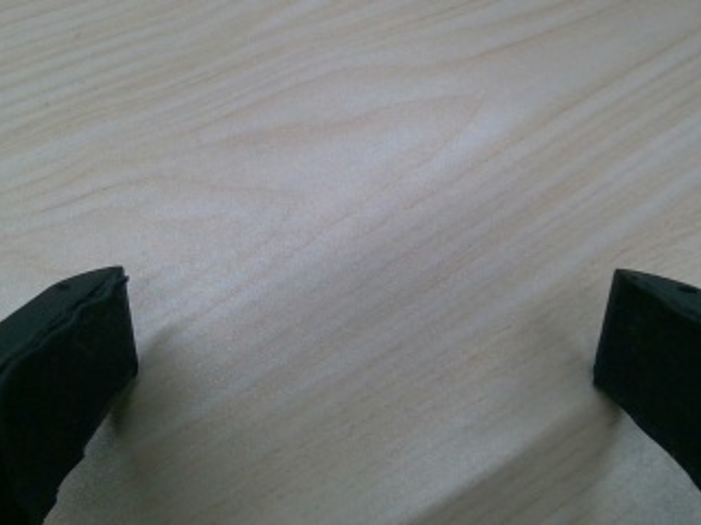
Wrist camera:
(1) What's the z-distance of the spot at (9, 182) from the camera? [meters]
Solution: 0.112m
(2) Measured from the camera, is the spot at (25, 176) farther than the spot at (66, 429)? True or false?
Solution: True
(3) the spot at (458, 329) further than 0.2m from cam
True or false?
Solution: False
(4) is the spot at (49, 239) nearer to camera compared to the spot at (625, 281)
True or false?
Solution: False
